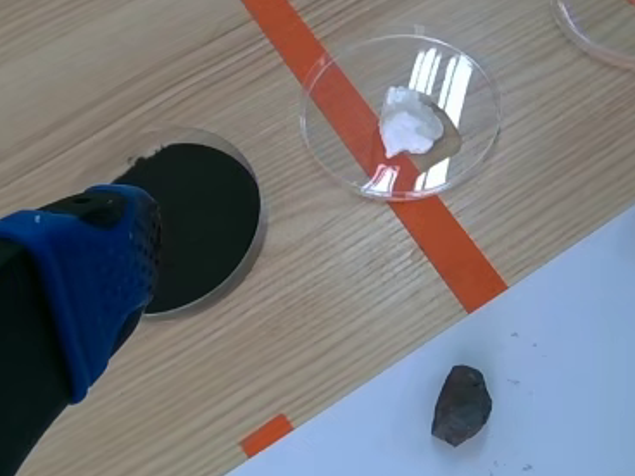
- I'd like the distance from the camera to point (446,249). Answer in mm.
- From where the picture was taken, point (446,249) is about 280 mm away.
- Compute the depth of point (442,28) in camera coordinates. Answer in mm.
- The depth of point (442,28) is 326 mm.
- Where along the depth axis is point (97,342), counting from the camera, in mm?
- Point (97,342) is at a depth of 102 mm.
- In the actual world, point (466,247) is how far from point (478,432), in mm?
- Measured point to point, point (466,247) and point (478,432) are 74 mm apart.
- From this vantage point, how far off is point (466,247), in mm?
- As far as I can tell, point (466,247) is 279 mm from the camera.
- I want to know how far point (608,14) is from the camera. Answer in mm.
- In camera coordinates, point (608,14) has a depth of 314 mm.
